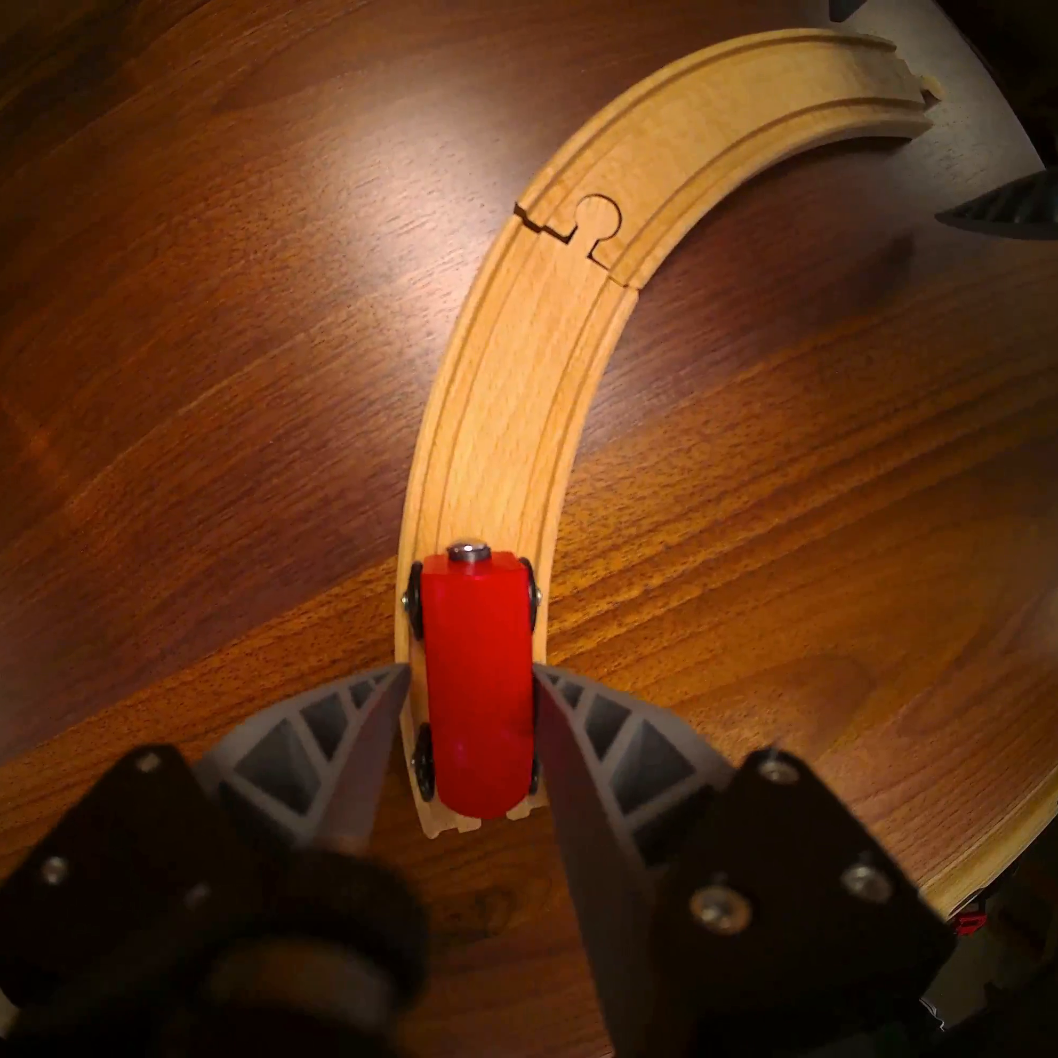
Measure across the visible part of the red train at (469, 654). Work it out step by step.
True size ≈ 6.8 cm
Edges: (464, 815), (473, 543)
Apparent size = √((473 − 464)² + (815 − 543)²) = 272 px
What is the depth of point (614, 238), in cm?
12.8
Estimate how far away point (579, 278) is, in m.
0.129
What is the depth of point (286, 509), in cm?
14.2
